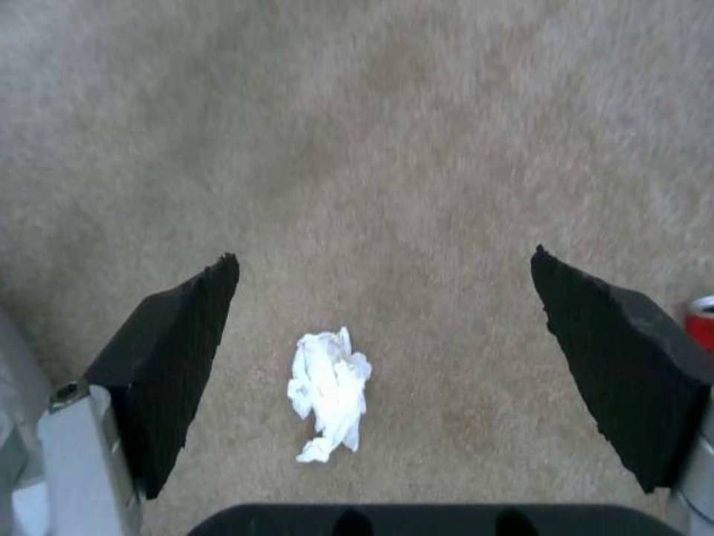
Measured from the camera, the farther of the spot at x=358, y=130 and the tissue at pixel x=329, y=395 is the spot at x=358, y=130.
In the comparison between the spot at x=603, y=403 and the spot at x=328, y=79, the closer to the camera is the spot at x=603, y=403.
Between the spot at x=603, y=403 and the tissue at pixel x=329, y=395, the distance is 240 mm.
